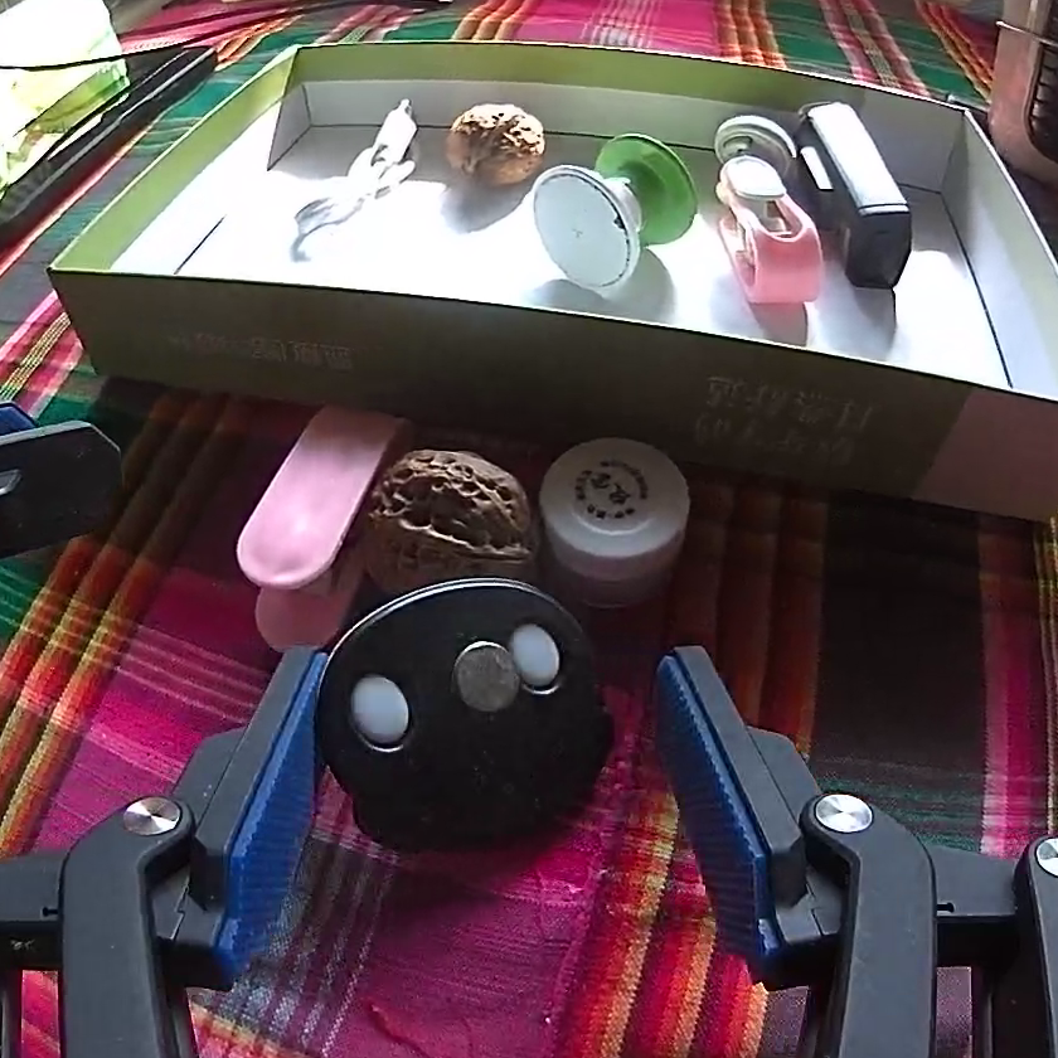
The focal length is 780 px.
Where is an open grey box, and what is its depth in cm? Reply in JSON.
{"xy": [873, 432], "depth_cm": 13.8}
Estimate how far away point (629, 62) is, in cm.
23.0
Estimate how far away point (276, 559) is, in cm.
12.5
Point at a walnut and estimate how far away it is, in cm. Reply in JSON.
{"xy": [498, 139], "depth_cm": 21.8}
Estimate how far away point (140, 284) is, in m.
0.159
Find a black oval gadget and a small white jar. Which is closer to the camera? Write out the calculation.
Black oval gadget: at (464, 722), depth: about 10.8 cm
Small white jar: at (615, 514), depth: about 13.4 cm
Compare the depths: 10.8 < 13.4
Answer: black oval gadget
